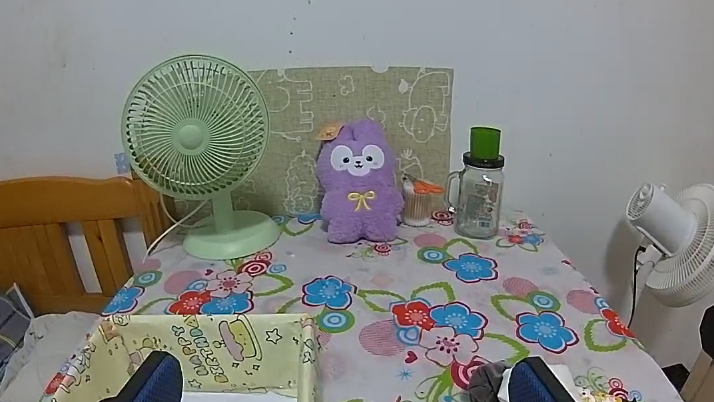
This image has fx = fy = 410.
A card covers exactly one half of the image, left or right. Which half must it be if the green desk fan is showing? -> right
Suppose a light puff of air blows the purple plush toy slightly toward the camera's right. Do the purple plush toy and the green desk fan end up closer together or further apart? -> further apart
